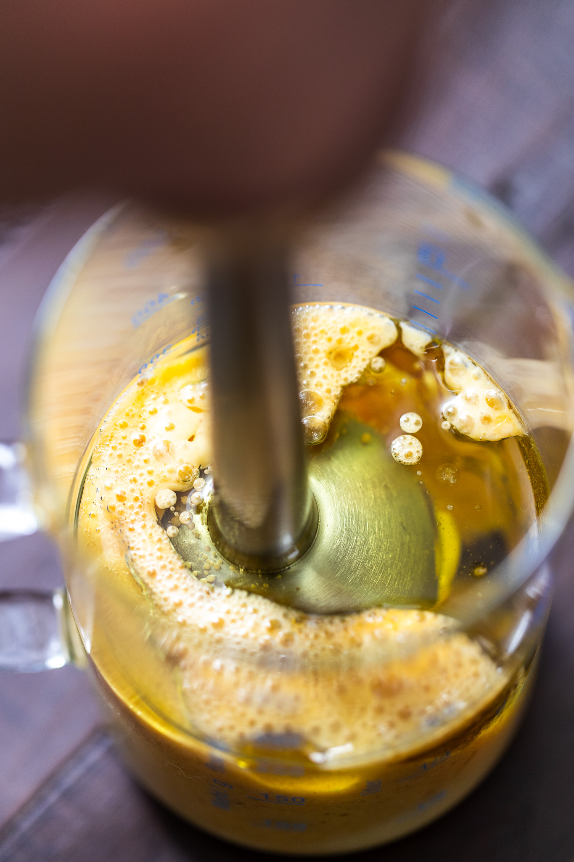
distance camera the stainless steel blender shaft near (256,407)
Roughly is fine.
approximately 245 millimeters
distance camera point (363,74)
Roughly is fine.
approximately 182 millimeters
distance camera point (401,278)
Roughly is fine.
approximately 360 millimeters
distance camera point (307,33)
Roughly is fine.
approximately 178 millimeters
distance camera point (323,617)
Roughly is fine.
approximately 300 millimeters
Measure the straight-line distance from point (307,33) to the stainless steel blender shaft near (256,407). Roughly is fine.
approximately 86 millimeters
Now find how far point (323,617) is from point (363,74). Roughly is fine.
approximately 155 millimeters
